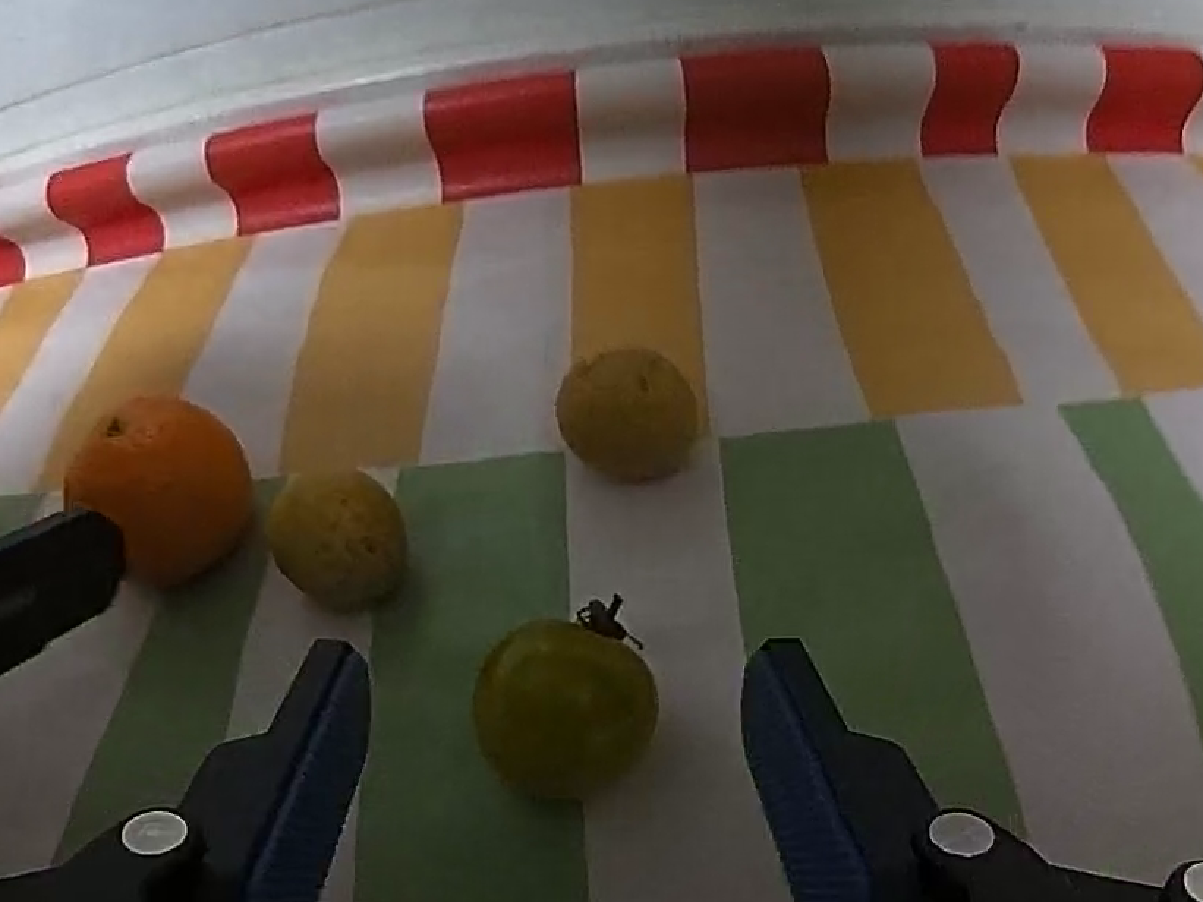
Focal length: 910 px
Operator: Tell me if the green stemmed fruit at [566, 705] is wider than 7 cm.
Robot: No
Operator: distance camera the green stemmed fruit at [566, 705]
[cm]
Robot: That's 12.7 cm.
